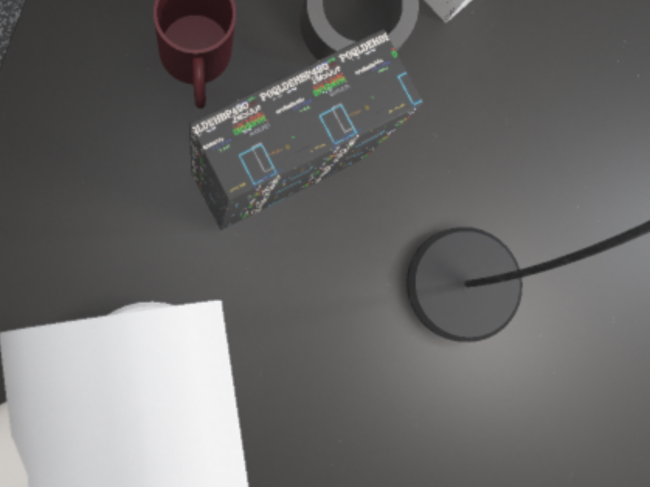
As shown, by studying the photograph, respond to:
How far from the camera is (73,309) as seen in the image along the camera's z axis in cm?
69.8

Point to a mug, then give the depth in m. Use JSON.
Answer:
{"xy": [194, 25], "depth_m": 0.737}

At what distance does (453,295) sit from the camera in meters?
0.741

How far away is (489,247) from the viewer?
29.56 inches

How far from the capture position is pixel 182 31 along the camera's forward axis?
0.735m

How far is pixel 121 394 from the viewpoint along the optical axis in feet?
0.994

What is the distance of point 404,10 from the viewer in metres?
0.727

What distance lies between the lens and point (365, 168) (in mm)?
757
